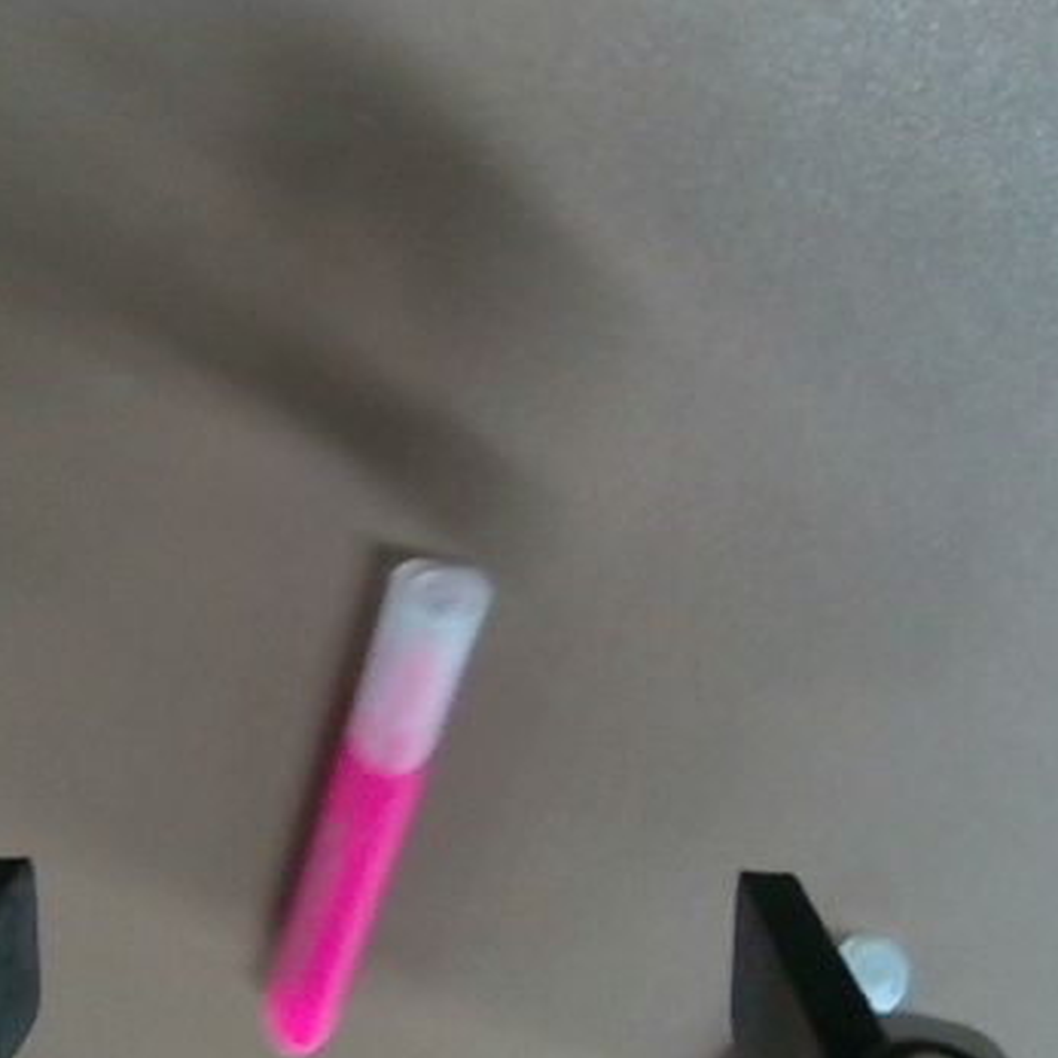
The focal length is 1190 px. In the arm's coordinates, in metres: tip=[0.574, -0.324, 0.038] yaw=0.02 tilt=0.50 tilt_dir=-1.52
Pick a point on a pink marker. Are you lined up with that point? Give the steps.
Pink marker: at (434, 602)
Going straight down, the gripper lands at: (392, 730)
Offset right in the picture ≈ 0.007 m
Offset up in the picture ≈ 0.025 m
Picture right, in the arm's axes = (cos(yaw), sin(yaw)) = (cos(0.02), sin(0.02)) = (1.000, 0.020)
Picture up, in the arm's axes = (-sin(yaw), cos(yaw)) = (-0.020, 1.000)
Move = offset right × picture right + offset up × picture up = 0.007 × (1.000, 0.020) + 0.025 × (-0.020, 1.000) = (0.007, 0.025) m
Goal = tip + move = (0.574, -0.324) + (0.007, 0.025) = (0.581, -0.299) m
Length of the move = √(0.007² + 0.025²) = 0.026 m
Lined up (within 0.02 m)? 0.026 ≥ 0.02, so no
